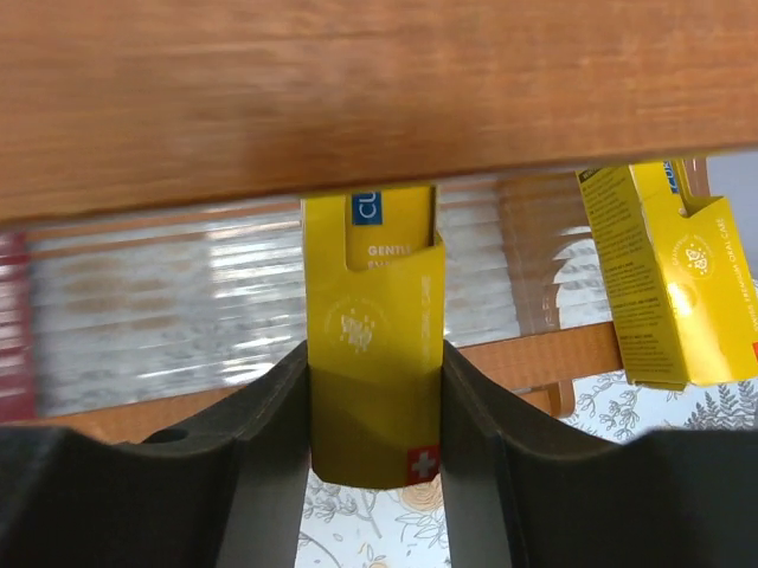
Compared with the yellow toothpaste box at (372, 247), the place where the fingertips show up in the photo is lower.
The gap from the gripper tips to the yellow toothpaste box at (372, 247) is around 0.044 m.
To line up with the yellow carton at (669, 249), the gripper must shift right.
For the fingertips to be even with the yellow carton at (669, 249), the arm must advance 0.030 m.
